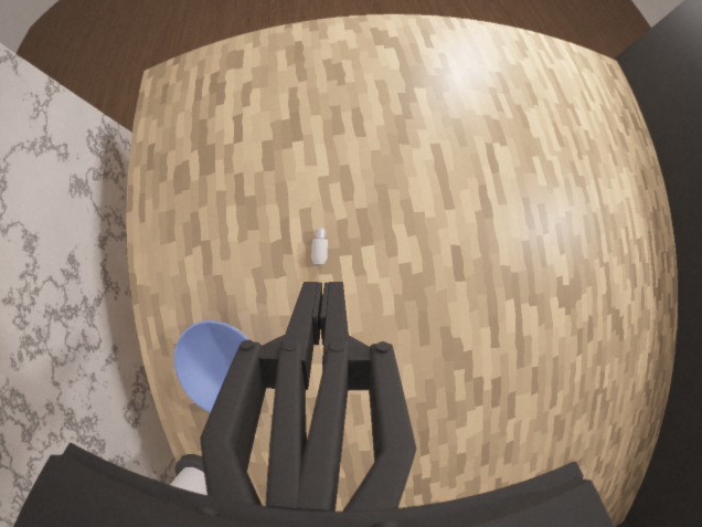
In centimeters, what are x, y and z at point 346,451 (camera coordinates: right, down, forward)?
(-0.7, 27.5, 36.0)

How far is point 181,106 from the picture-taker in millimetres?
374

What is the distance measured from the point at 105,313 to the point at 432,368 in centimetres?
65.6

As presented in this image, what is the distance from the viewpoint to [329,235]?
14.55 inches

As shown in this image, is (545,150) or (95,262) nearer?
(545,150)

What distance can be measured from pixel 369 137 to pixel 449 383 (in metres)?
0.363

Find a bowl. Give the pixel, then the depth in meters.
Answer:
[205,359], 0.357 meters

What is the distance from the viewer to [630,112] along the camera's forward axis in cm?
38.8

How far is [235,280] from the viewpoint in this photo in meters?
0.366

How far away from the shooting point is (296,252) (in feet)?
1.209

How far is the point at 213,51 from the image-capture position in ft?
1.241

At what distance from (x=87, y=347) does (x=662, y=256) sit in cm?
125.4

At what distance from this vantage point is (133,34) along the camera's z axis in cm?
116.4

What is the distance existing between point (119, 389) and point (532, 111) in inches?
39.06

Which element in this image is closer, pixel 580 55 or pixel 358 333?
pixel 358 333

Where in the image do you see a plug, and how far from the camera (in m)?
(319, 246), 0.349 m

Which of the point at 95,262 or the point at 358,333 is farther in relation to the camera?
the point at 95,262

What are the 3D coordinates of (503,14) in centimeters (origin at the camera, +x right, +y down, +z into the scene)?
(100.3, -162.9, 119.0)

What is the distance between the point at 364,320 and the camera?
1.202ft
